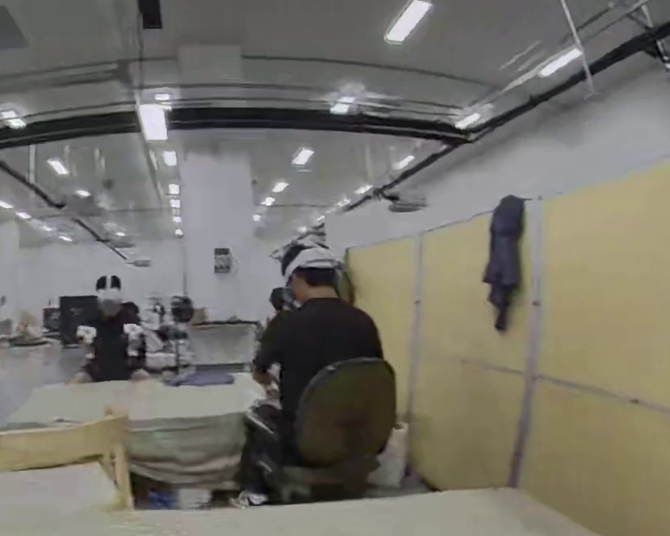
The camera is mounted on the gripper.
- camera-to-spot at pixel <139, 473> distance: 178 cm
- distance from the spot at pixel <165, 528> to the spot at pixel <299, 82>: 790 cm
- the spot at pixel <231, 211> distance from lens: 673 cm
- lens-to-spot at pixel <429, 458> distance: 228 cm
